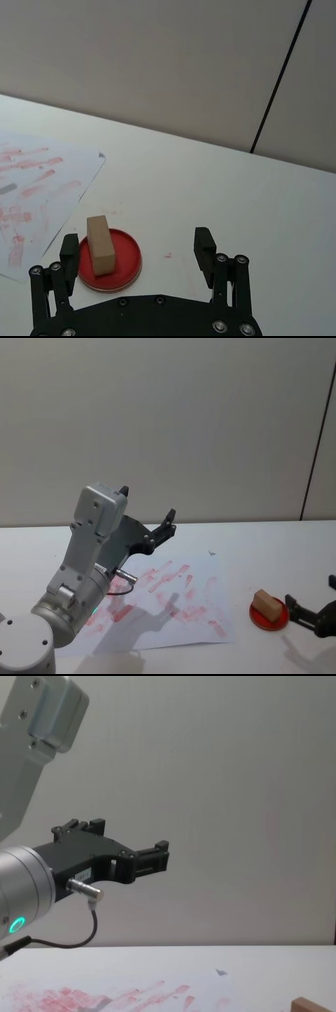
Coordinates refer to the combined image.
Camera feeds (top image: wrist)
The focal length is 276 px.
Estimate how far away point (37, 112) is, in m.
0.488
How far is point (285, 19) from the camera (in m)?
0.327
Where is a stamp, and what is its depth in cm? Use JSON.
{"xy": [99, 243], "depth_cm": 23.9}
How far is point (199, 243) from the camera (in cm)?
16.8
